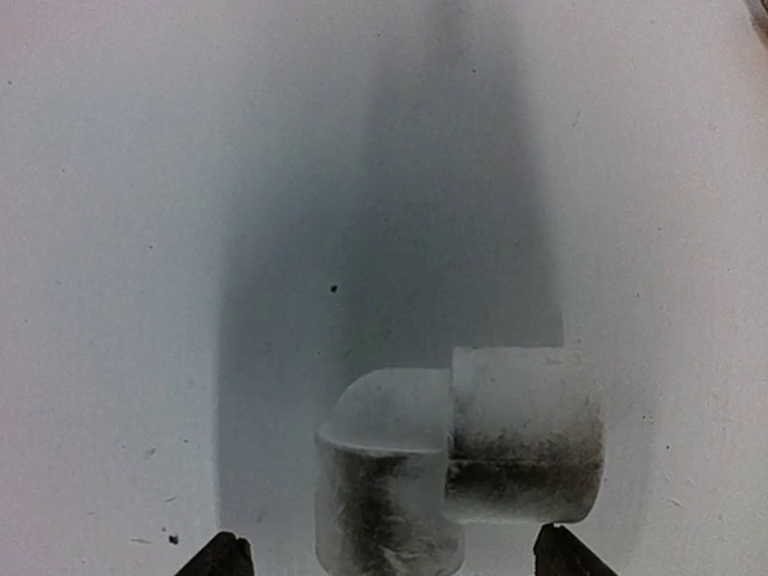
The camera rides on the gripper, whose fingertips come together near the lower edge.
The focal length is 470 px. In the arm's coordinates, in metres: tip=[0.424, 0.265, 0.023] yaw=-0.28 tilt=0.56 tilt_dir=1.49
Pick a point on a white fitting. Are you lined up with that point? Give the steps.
White fitting: at (489, 439)
Going straight down, the gripper lands at: (400, 556)
Gap right in the image ≈ 0.018 m
Gap up in the image ≈ 0.029 m
Image right, in the arm's axes = (cos(yaw), sin(yaw)) = (cos(-0.28), sin(-0.28)) = (0.961, -0.276)
Image up, in the arm's axes = (-sin(yaw), cos(yaw)) = (0.276, 0.961)
Move = gap right × image right + gap up × image up = 0.018 × (0.961, -0.276) + 0.029 × (0.276, 0.961) = (0.025, 0.023) m
New position = tip + move = (0.424, 0.265) + (0.025, 0.023) = (0.449, 0.288) m
Length of the move = √(0.025² + 0.023²) = 0.034 m
Lined up (within 0.02 m)? 0.034 ≥ 0.02, so no
